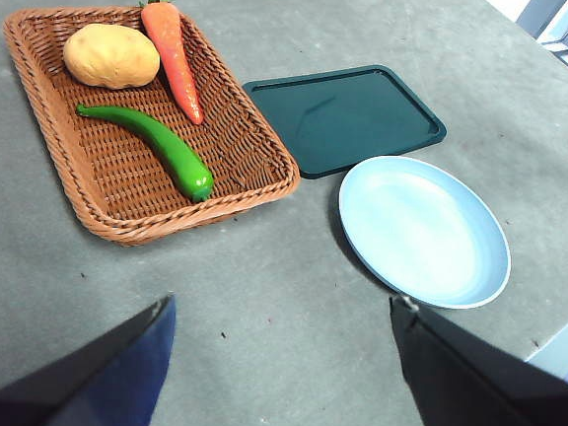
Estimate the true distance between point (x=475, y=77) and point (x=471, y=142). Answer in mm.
Around 194 millimetres.
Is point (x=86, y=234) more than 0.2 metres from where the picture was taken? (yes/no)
Yes.
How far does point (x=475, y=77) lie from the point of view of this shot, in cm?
Its depth is about 78.2 centimetres.
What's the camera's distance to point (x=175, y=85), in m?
Around 0.481 metres.
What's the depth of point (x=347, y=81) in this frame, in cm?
The depth is 64.9 centimetres.
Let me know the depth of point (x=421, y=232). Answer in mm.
It's roughly 503 millimetres from the lens.
